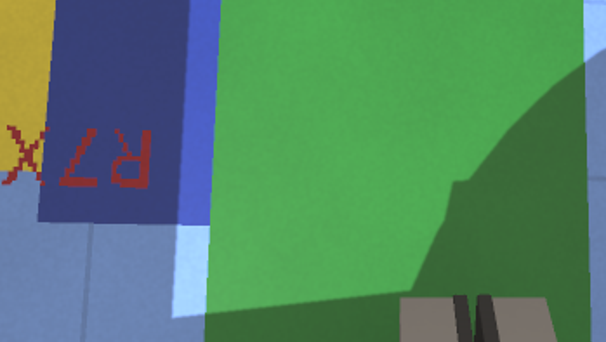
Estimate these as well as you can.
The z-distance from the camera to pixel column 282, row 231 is four inches.
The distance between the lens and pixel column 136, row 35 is four inches.
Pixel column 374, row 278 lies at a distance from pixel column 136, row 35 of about two inches.
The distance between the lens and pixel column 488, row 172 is five inches.
